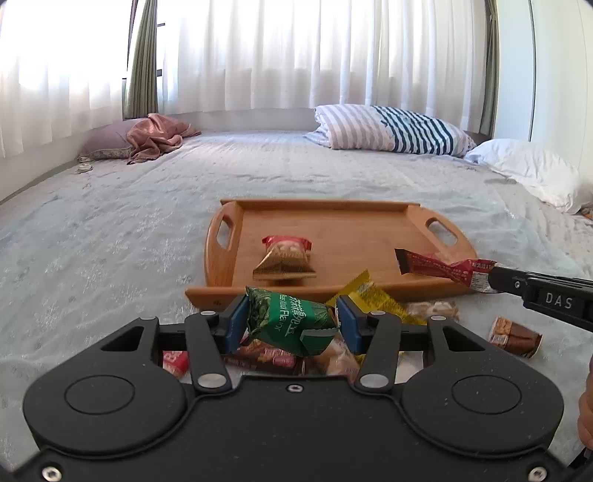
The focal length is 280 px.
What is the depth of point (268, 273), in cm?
28.2
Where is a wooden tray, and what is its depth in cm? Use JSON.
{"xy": [355, 236], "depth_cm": 40.9}
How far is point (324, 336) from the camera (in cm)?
13.2
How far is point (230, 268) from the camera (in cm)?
31.6
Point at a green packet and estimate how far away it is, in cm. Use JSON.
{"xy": [299, 327], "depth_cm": 13.2}
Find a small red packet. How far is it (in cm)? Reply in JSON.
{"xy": [470, 273], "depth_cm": 20.2}
